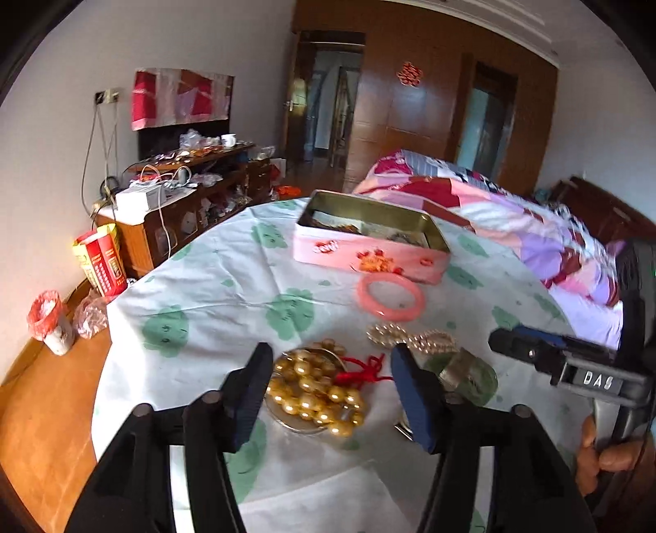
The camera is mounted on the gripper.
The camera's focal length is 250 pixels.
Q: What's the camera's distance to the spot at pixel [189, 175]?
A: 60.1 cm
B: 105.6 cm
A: B
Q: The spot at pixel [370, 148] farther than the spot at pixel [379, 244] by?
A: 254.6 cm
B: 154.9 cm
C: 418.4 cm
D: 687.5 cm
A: A
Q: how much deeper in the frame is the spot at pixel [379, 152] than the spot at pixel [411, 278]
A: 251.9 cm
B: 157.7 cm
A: A
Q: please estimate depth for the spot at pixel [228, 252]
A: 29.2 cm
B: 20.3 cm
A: A
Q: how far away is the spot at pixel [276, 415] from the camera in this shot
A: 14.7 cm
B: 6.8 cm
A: A
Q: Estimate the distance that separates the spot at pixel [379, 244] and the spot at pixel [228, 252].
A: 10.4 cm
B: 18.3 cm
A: B
